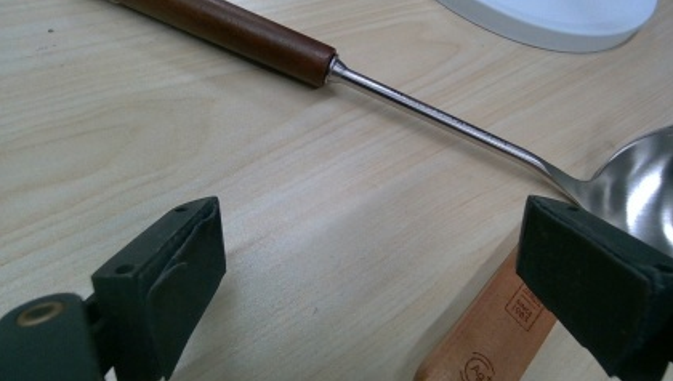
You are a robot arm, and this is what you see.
Q1. What's the distance between pixel x=577, y=319 and the wooden handle at x=487, y=335, in inches?
A1. About 1.8 inches.

Q2. I'd like the distance from the camera to pixel x=444, y=167. Answer in inches.
A2. About 6.0 inches.

Q3. Would you say pixel x=218, y=346 or pixel x=584, y=80 is farther from the camera?
A3. Pixel x=584, y=80.

Q4. Which is closer to where the photo was taken from, the wooden handle at x=487, y=335 or pixel x=84, y=63?
A4. The wooden handle at x=487, y=335.

Q5. Pixel x=577, y=319 — depth, in inches?
A5. About 2.9 inches.

Q6. Range to pixel x=88, y=50, in inches?
A6. About 5.6 inches.

Q7. Pixel x=88, y=50 to pixel x=444, y=167, how far, in inches?
A7. About 6.2 inches.

Q8. Judging from the image, how far is pixel x=218, y=346 from pixel x=584, y=80, in inches?
A8. About 9.1 inches.

